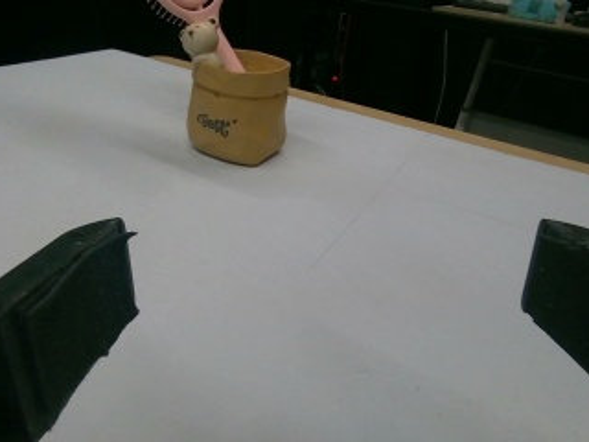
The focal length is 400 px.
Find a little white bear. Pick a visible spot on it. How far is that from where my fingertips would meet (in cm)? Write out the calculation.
Where the fingertips would meet: pixel (325, 244), depth: about 11.2 cm
Little white bear: pixel (197, 37), depth: about 29.3 cm
Forward = object depth - fingertip depth = 29.3 - 11.2 = 18.1 cm
Right of the fingertips: about -7.9 cm
Down from the fingertips: about -14.1 cm
Distance = sqrt(forward^2 + right^2 + down^2) = sqrt(18.1^2 + (-7.9)^2 + (-14.1)^2) = 24.3 cm
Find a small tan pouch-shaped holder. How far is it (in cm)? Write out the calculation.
Position in the image: (236, 124)
Edge pixels: (191, 103), (284, 110)
Span in pixels = sqrt((284 - 191)^2 + (110 - 103)^2) = 93 px
Real span: about 7.5 cm
Depth = focal length * real span / span in pixels = 400 * 7.5 / 93 = 32.3 cm
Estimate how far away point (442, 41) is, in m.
1.536
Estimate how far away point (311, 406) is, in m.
0.160
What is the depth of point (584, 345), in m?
0.072
